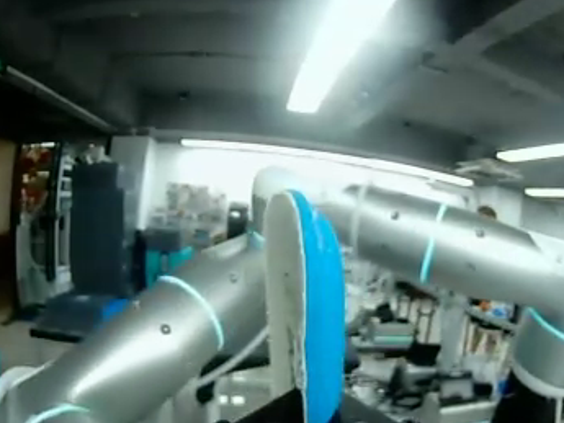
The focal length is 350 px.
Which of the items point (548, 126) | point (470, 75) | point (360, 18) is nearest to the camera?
point (360, 18)

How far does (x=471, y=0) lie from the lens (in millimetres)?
1813

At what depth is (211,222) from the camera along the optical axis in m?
5.628

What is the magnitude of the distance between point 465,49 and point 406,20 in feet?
1.656

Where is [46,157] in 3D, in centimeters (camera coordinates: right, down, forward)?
(-295.3, -80.3, 358.6)

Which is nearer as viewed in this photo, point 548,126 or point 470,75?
point 470,75

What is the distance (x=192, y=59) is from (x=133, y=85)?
1460 millimetres

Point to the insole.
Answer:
(309, 360)

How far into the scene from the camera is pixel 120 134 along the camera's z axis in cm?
537.8

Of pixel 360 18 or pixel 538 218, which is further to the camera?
pixel 538 218

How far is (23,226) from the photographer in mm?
3340

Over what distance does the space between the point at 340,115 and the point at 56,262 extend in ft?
14.071

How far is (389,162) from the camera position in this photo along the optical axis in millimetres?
5359

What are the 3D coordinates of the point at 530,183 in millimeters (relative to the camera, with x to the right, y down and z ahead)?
(4392, -689, 5046)

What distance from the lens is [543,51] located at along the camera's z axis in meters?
2.205

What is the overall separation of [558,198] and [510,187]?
120.6cm

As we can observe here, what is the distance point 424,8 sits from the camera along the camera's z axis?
212.0 centimetres

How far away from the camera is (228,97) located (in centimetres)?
495.4
